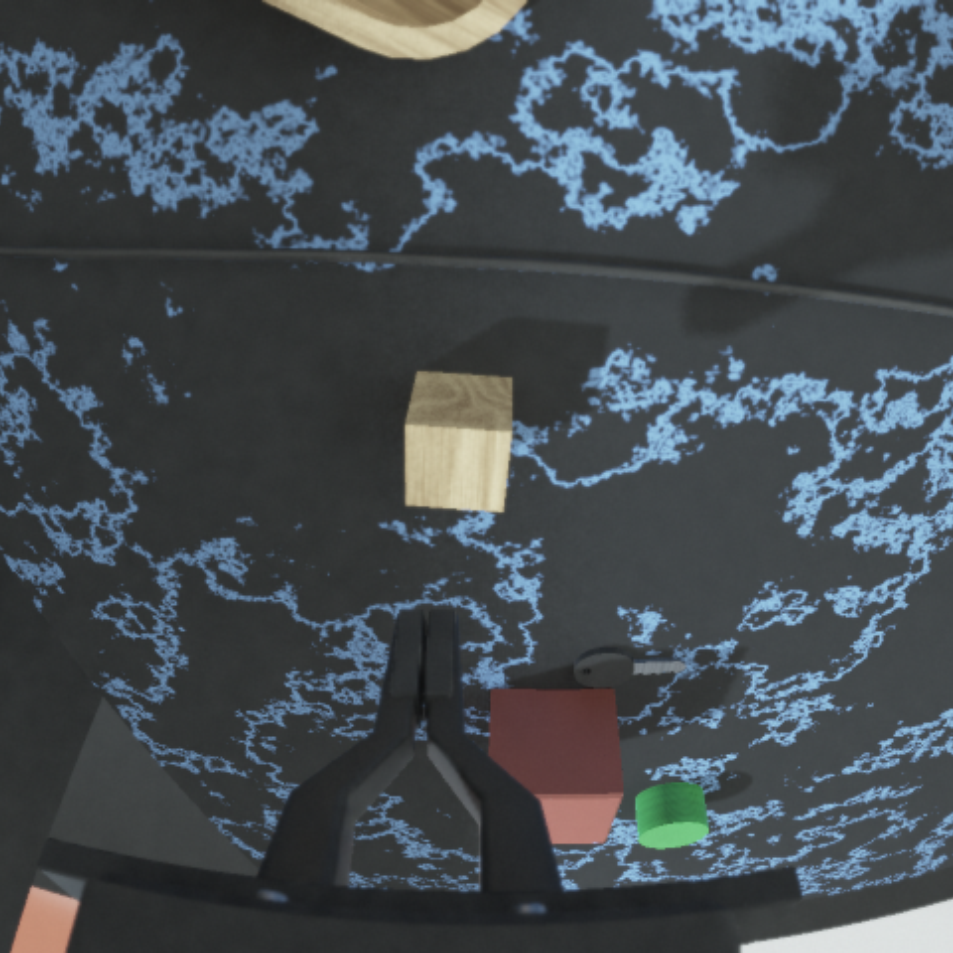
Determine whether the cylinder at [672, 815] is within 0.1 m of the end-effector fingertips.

Nope.

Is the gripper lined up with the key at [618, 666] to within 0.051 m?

Nope.

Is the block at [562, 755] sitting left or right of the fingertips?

Right.

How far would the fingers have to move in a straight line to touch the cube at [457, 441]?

About 4.4 cm.

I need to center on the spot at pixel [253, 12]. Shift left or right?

Left.

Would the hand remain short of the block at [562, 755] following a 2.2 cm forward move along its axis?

Yep.

